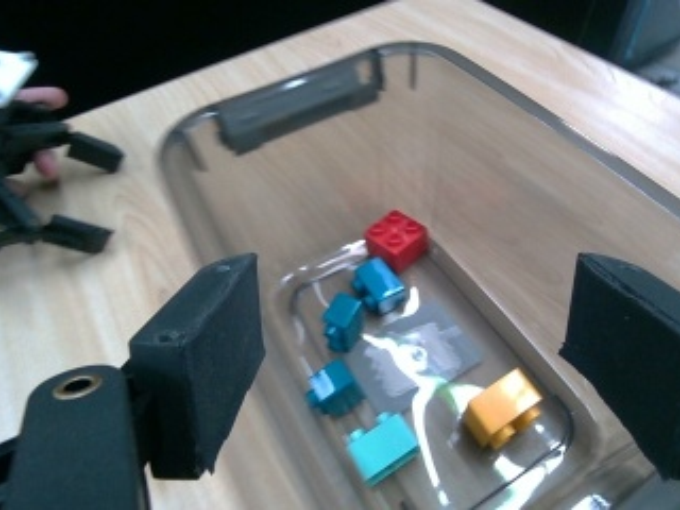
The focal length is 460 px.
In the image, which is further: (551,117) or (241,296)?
(551,117)

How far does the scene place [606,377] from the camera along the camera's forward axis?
0.085 m

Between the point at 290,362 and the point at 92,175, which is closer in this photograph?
the point at 290,362

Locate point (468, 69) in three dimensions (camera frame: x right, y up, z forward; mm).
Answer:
(68, 98, 237)

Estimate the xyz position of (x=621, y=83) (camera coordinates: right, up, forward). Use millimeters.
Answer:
(275, 167, 427)

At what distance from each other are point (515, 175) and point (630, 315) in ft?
0.561

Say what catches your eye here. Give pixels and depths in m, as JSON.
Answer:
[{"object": "red brick", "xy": [398, 236], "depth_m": 0.303}, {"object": "orange toy brick", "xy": [502, 409], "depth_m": 0.216}]

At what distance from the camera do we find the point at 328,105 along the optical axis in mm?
258

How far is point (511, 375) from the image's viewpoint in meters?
0.224

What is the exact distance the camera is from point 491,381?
0.258 metres

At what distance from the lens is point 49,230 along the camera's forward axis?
1.075 ft

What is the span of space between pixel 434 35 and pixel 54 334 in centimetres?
46.8

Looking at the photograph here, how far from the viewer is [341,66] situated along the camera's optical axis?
0.819 feet

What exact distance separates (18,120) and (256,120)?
235 millimetres

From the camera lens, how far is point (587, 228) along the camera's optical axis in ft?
0.672

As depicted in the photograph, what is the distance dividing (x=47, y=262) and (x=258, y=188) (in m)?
0.198

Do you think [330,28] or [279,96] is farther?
[330,28]

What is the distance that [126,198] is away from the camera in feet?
1.291
